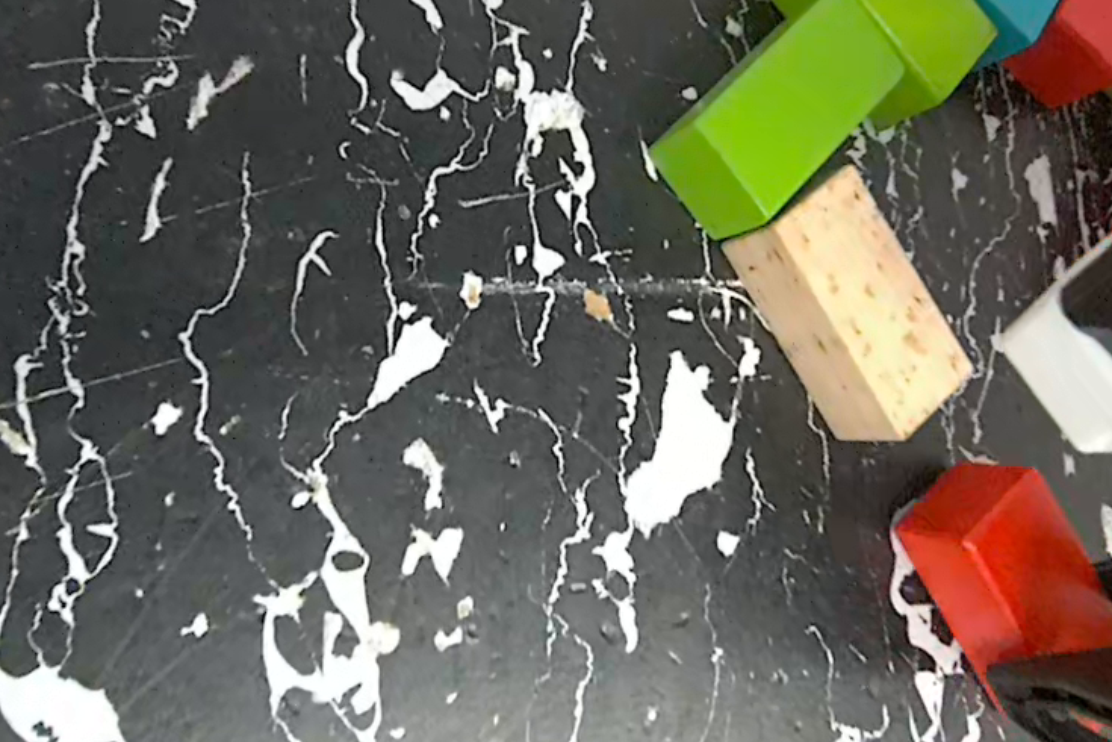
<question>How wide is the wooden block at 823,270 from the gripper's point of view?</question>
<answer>My estimate is 3.7 cm.</answer>
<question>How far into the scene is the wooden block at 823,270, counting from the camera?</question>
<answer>The depth is 24.7 cm.</answer>
